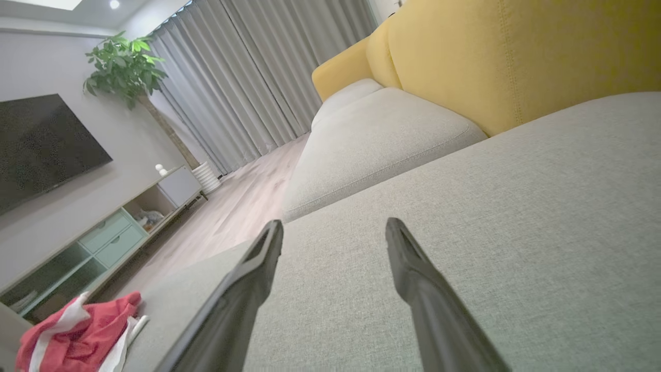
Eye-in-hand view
- Please report the distance between the lens and the surface at (82, 125).
A. 753 mm B. 2292 mm C. 1313 mm D. 3998 mm
- B
- From this vantage point, how far off is the surface at (488, 302)?
A. 192 mm B. 78 mm C. 122 mm D. 49 mm
- A
- Tell me the distance from the camera to the surface at (272, 228).
A. 103 mm B. 212 mm
- A
- What's the distance from my viewpoint to the surface at (492, 105)?
A. 258 mm B. 1133 mm C. 2376 mm D. 540 mm
- D
- How far into the scene is the surface at (597, 207), counting from the camera?
A. 209 mm B. 889 mm C. 431 mm D. 101 mm
- A
- What depth does the camera see the surface at (240, 119) at?
A. 3721 mm B. 6501 mm C. 2130 mm
- A
- Estimate the distance from the camera to the surface at (374, 64).
A. 1344 mm B. 886 mm C. 3095 mm D. 2040 mm
- D
